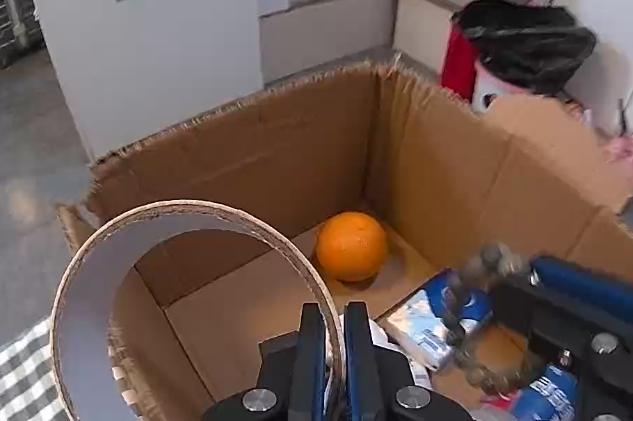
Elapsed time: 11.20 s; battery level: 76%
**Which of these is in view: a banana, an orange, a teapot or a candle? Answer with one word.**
Orange

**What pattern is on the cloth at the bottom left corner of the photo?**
Grey-and-white checks

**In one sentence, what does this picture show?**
A gripper holds a ring-shaped object over an open cardboard box containing a round orange fruit and some blue-and-white packets, with a second gripper holding a beaded loop at the right.

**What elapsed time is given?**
The elapsed time is 11.20 s.

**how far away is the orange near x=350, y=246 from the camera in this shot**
Around 31.9 cm

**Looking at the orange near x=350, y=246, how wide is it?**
Around 5.8 cm

